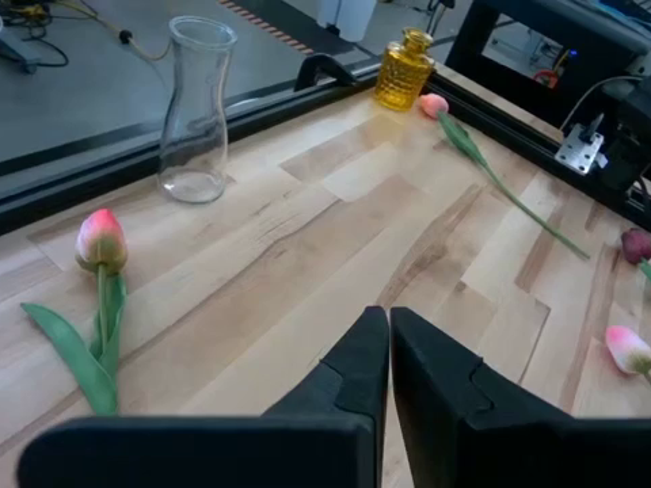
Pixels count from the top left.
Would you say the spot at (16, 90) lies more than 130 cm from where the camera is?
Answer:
yes
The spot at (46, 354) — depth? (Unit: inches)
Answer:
Approximately 10.7 in.
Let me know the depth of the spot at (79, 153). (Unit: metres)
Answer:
It's roughly 1.645 m from the lens.
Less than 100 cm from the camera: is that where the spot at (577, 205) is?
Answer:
yes
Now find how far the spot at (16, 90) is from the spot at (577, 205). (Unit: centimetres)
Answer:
Around 207.9 cm.
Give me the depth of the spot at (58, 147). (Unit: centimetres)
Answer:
164.6 cm.
